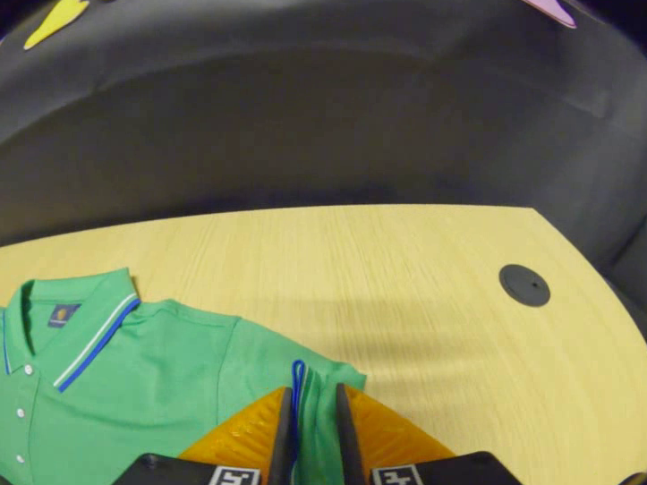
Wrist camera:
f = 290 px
1. Which one is less deep in the scene, the surface at (234, 293) or the surface at (366, 167)?
a) the surface at (366, 167)
b) the surface at (234, 293)
b)
2. Can you tell how far the surface at (438, 176) is from the camera?
a) 32.7 centimetres
b) 59.0 centimetres
c) 192.5 centimetres
d) 106.6 centimetres
a)
3. Find the real distance, not the image one, between the light wooden table near (455, 322) and the green polo shirt near (123, 385).
a) 23.3 centimetres
b) 38.1 centimetres
a)
4. How far from the camera would you say the green polo shirt near (123, 385) is?
a) 22.9 centimetres
b) 13.4 centimetres
b)
5. How far away from the viewer does the light wooden table near (455, 322) sit?
a) 17.7 centimetres
b) 27.6 centimetres
c) 11.4 centimetres
a)
6. Determine whether the surface at (534, 242) is located at a distance greater than 60 centimetres from the camera.
a) Yes
b) No
b)
7. What's the depth of the surface at (116, 309) in this frame?
a) 41.8 centimetres
b) 17.8 centimetres
c) 27.3 centimetres
b)
